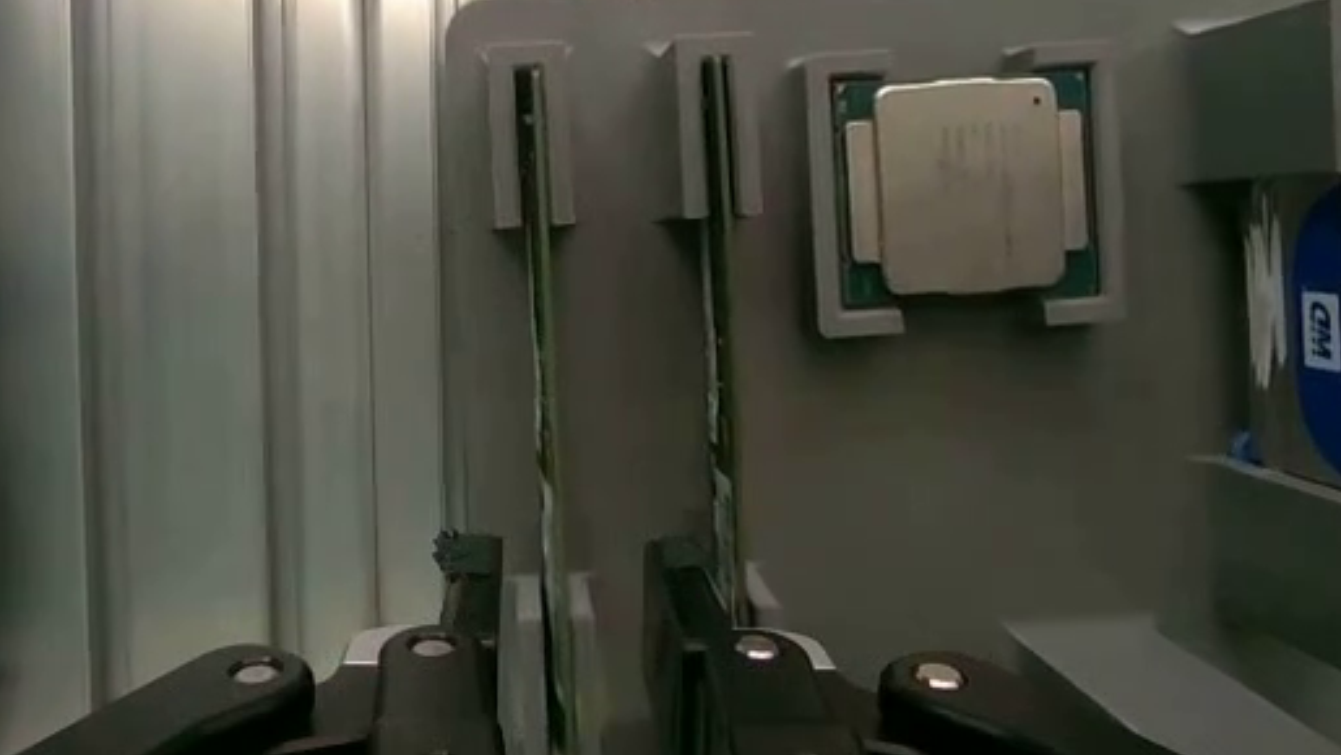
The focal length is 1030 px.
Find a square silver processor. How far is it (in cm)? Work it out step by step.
Location: (969, 180)
Opposite edges: (965, 82), (976, 293)
Span in pixels = √((976 − 965)² + (293 − 82)²) = 211 px
Physical span ≈ 4.3 cm
Depth = focal length × physical span / span in pixels = 1030 × 4.3 / 211 = 21.0 cm
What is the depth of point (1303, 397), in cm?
20.2
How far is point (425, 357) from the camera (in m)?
0.226
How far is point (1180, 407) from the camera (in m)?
0.222
